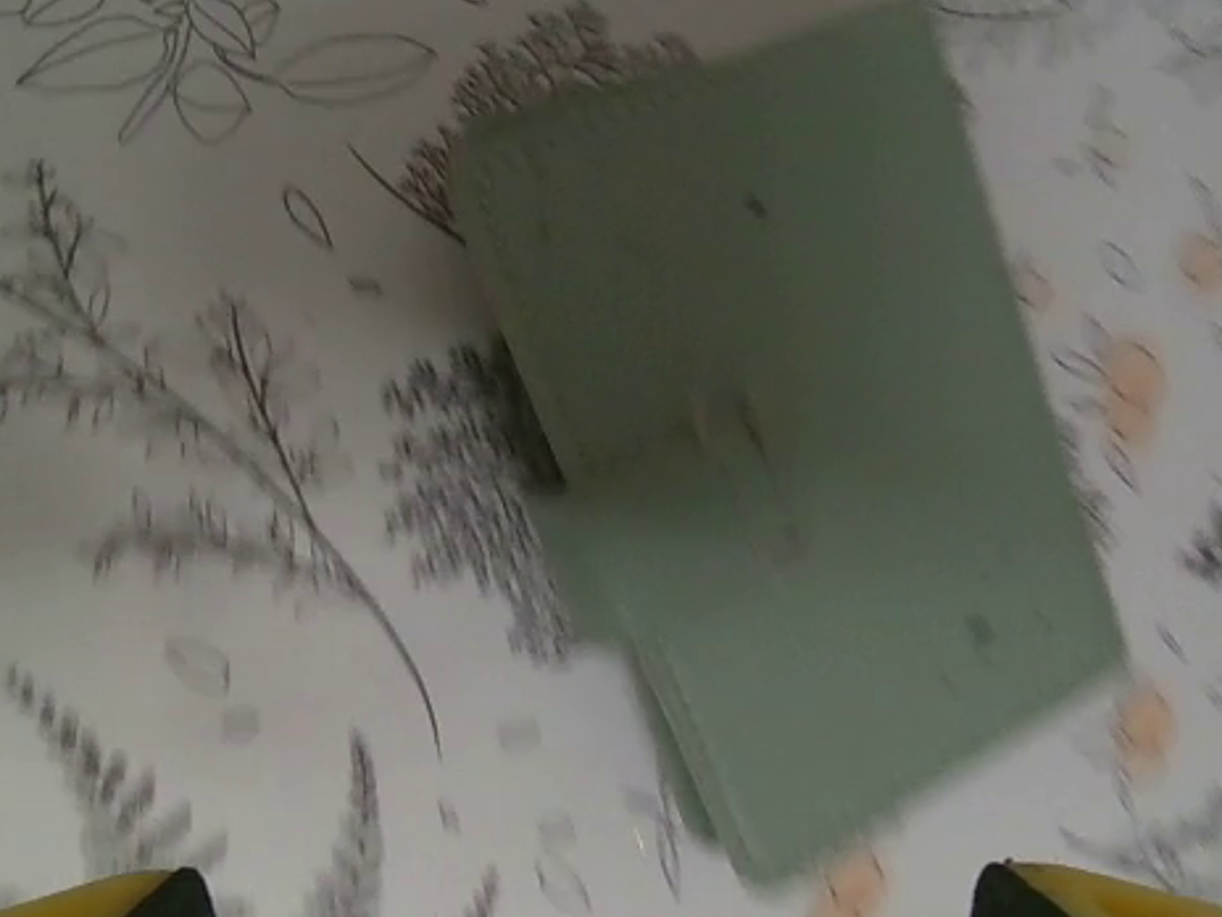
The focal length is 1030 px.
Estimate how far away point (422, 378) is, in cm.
13.8
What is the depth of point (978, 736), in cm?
14.8
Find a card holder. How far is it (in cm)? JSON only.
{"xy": [801, 433], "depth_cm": 13.6}
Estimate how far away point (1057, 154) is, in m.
0.165
